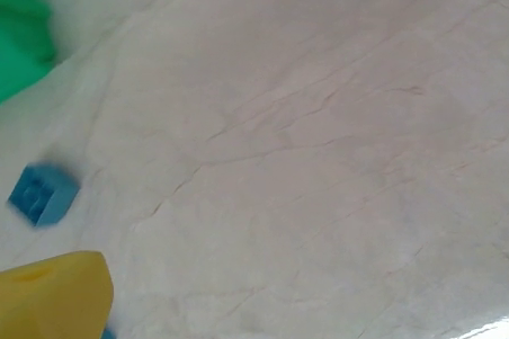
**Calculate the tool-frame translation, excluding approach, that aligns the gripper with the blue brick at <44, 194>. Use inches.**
You'd move 7.5 in left and 4.5 in down.

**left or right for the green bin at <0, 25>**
Left for the green bin at <0, 25>.

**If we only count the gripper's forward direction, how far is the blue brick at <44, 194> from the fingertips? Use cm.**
17.2 cm ahead.

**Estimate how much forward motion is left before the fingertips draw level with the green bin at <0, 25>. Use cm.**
Around 20.0 cm to go.

